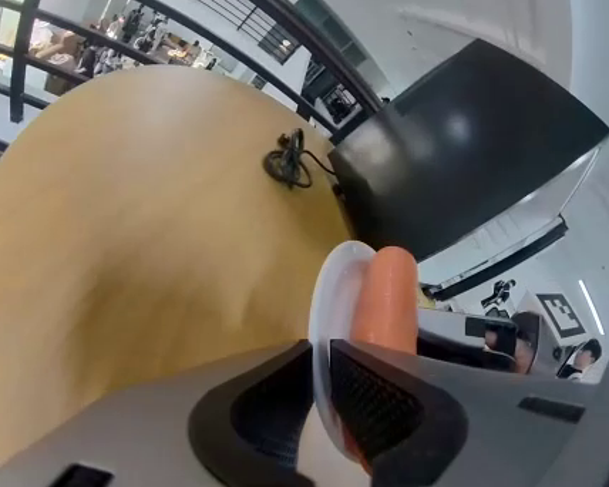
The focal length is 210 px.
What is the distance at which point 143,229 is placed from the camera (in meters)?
0.146

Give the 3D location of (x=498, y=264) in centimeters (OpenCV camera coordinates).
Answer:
(55.7, 6.5, 48.4)

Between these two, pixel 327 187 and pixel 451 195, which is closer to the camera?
pixel 451 195

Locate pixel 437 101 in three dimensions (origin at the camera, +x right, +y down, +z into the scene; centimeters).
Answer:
(25.2, -27.1, 32.0)

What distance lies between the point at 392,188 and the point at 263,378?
14.76 inches

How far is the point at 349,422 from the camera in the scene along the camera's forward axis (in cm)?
8.7

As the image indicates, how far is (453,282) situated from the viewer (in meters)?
0.570

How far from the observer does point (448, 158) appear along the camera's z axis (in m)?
0.296

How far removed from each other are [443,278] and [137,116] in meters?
0.774

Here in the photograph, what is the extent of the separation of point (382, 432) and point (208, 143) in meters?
0.314

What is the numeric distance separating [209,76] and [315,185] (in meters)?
0.308

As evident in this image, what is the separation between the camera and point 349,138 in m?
0.465

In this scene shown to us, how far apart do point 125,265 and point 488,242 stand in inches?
29.88

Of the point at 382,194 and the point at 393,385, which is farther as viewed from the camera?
the point at 382,194

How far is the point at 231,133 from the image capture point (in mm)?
299

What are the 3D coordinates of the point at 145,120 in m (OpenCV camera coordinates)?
(-0.179, -0.135, 0.190)

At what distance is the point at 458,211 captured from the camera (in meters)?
0.275

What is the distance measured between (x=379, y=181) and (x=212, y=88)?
35.7 cm

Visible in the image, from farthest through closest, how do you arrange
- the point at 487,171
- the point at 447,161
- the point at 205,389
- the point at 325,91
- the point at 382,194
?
1. the point at 325,91
2. the point at 382,194
3. the point at 447,161
4. the point at 487,171
5. the point at 205,389

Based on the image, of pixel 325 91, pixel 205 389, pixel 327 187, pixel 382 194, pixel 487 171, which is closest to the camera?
pixel 205 389

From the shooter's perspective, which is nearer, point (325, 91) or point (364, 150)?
point (364, 150)

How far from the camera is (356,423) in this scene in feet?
0.265

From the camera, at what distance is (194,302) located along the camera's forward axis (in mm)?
151
